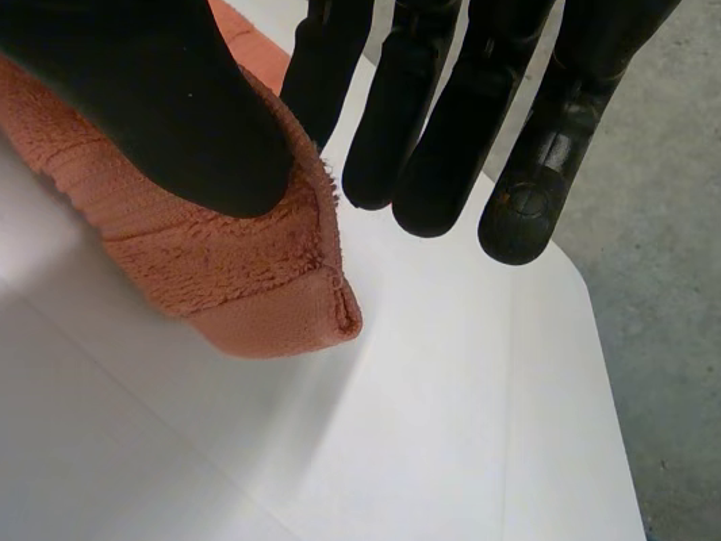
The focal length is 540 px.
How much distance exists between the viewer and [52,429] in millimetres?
136

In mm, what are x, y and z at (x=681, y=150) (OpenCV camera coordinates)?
(347, -130, 575)

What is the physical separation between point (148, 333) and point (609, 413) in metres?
0.371

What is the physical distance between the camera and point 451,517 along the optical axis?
21.7 centimetres

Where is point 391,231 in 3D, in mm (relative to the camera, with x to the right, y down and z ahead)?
(19, -24, 335)

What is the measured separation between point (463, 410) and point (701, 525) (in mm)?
734

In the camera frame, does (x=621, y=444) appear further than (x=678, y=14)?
No

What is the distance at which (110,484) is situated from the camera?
13.8cm

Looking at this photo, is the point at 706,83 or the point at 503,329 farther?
the point at 706,83

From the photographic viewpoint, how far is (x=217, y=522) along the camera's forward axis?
150mm

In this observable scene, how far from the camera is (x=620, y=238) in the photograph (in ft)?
2.079

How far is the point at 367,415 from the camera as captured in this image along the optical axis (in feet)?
0.718

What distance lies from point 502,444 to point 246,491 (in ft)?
0.521

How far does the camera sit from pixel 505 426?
290 mm

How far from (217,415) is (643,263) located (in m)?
0.608

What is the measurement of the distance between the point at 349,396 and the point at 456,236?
0.730 ft

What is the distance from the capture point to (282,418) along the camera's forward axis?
188 millimetres

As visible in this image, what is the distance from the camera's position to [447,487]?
0.226m

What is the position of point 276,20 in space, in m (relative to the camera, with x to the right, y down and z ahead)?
(-0.079, -0.236, 0.492)

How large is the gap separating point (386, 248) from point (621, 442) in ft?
0.791

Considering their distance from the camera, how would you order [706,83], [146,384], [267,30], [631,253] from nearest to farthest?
1. [146,384]
2. [267,30]
3. [706,83]
4. [631,253]

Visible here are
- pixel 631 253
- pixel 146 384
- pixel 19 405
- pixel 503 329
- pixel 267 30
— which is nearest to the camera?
pixel 19 405

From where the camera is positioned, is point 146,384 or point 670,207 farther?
point 670,207
